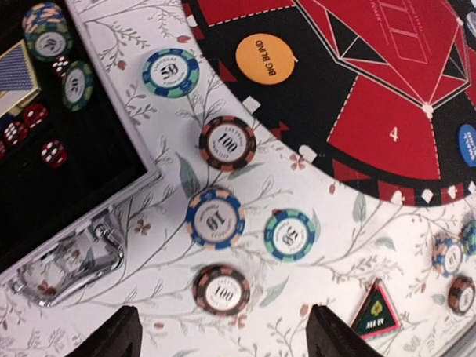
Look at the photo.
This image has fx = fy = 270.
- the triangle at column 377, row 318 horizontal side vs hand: right
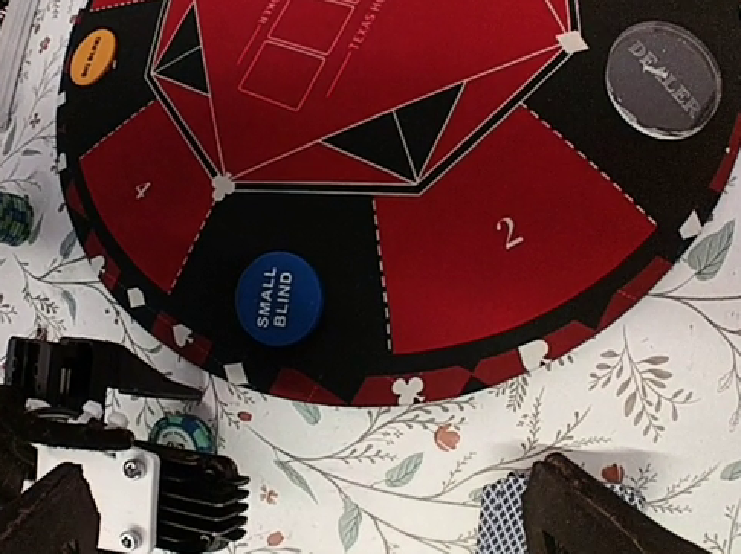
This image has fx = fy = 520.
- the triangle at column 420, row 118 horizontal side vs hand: right
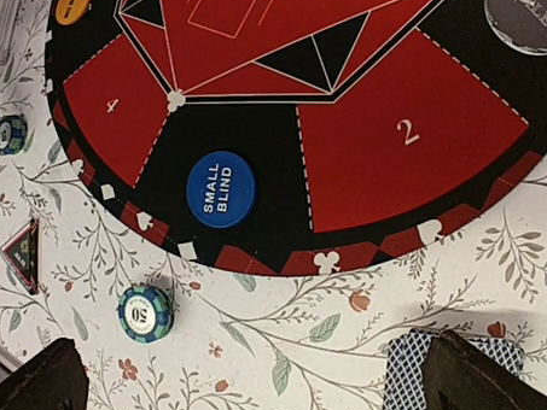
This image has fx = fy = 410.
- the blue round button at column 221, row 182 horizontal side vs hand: left
